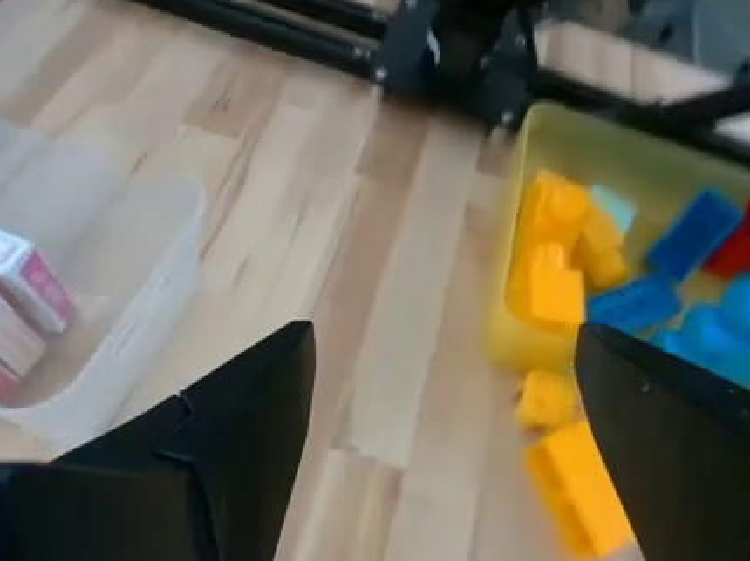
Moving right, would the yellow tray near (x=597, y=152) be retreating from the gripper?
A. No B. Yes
B
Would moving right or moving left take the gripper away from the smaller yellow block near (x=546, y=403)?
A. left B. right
A
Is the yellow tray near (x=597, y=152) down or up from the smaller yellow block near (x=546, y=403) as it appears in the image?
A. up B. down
A
